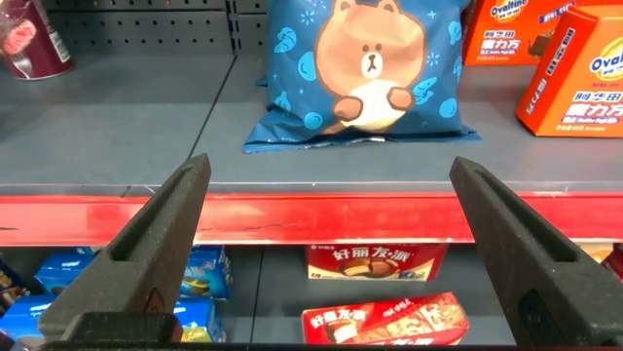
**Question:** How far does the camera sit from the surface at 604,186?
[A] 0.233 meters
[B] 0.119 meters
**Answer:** A

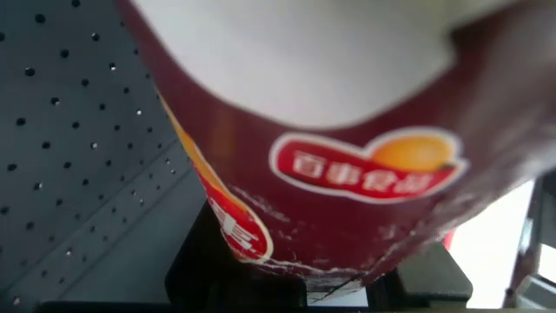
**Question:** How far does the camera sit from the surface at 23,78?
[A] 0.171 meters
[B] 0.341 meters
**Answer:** A

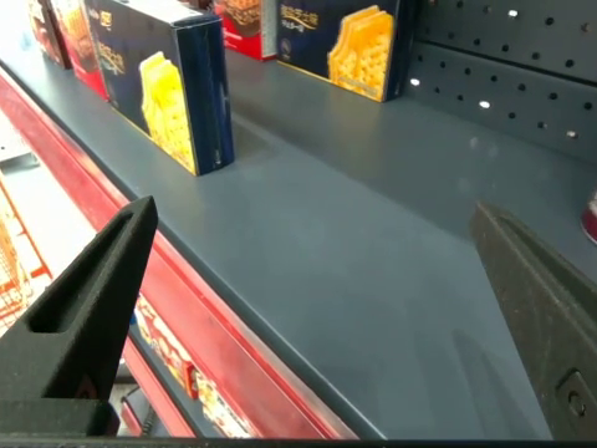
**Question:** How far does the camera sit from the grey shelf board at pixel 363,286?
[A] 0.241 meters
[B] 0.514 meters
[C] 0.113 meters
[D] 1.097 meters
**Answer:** A

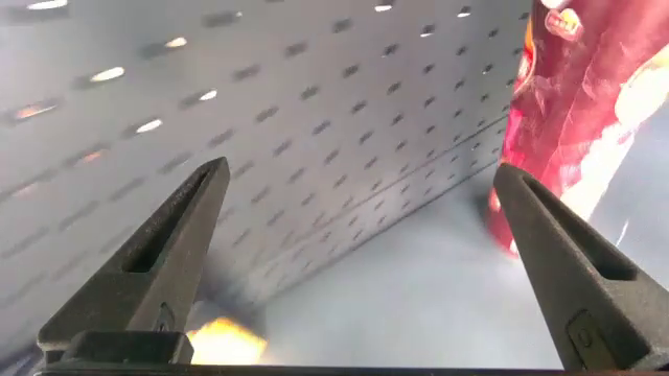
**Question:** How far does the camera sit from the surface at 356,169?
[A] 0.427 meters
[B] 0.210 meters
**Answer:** B

